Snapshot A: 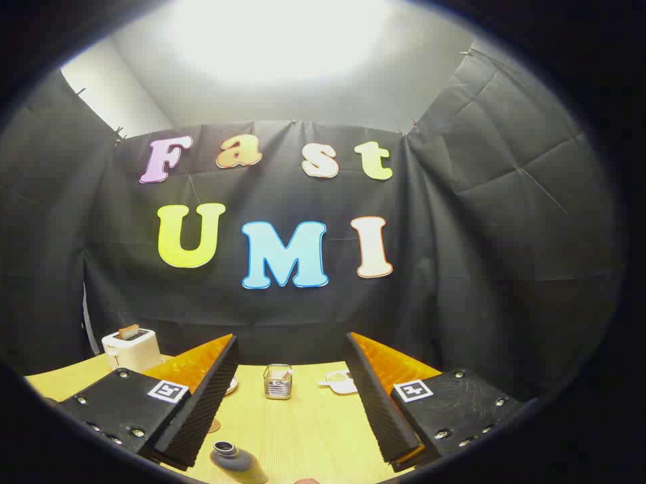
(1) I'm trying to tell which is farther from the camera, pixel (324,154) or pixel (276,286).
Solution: Pixel (324,154)
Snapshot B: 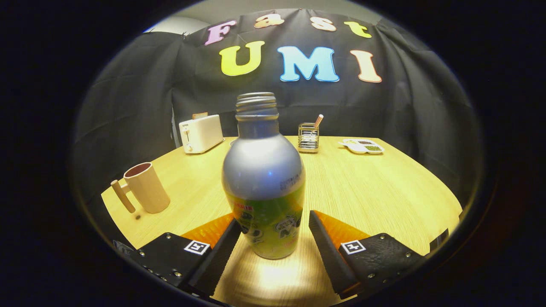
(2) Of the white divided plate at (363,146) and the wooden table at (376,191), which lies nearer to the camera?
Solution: The wooden table
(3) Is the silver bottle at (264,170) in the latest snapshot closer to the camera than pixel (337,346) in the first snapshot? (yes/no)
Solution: Yes
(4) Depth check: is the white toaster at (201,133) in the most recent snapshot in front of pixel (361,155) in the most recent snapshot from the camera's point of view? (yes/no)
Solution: No
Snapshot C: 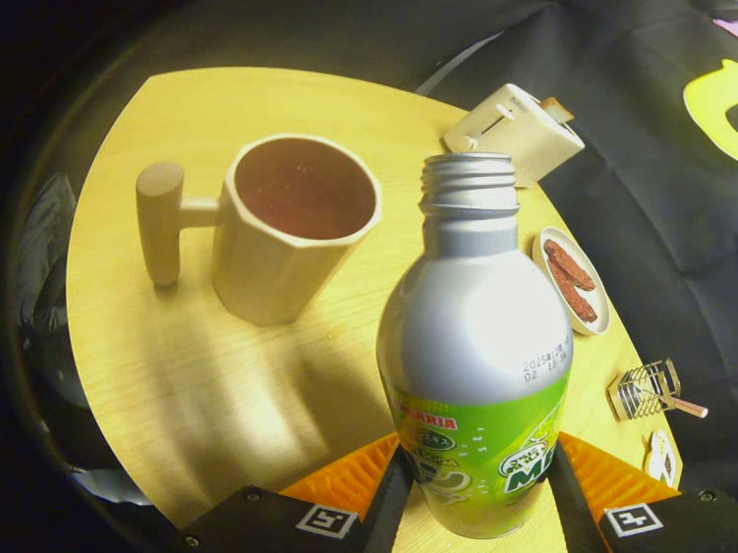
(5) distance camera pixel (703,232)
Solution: Approx. 38.6 cm
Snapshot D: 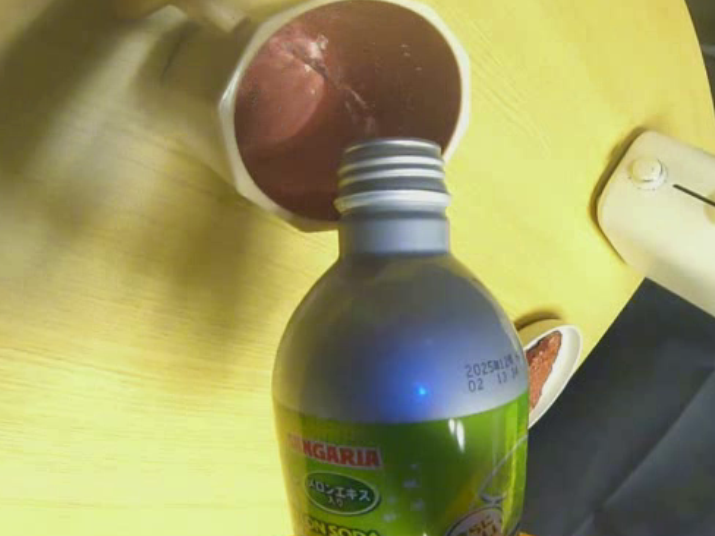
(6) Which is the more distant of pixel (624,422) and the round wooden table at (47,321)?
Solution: Pixel (624,422)
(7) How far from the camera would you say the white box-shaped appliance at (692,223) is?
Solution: Approx. 33.7 cm
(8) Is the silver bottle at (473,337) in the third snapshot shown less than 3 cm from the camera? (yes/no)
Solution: No
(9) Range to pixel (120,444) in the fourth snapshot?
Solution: Approx. 29.0 cm
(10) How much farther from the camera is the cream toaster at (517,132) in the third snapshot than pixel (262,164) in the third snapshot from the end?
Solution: 28.9 cm
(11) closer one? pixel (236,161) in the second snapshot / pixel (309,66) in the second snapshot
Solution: Pixel (236,161) in the second snapshot
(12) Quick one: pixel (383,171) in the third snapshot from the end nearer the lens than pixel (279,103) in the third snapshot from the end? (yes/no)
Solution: Yes
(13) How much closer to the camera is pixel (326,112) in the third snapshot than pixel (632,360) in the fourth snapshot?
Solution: 18.5 cm
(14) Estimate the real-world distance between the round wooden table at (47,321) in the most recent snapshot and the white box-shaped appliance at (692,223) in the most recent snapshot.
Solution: Approx. 47.6 cm
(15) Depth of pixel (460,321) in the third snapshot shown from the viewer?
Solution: Approx. 7.8 cm
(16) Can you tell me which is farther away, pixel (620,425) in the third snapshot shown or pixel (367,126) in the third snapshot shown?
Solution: Pixel (367,126) in the third snapshot shown
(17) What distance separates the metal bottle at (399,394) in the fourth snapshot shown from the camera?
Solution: Approx. 8.9 cm
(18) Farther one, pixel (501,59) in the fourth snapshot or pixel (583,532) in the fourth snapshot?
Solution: Pixel (583,532) in the fourth snapshot
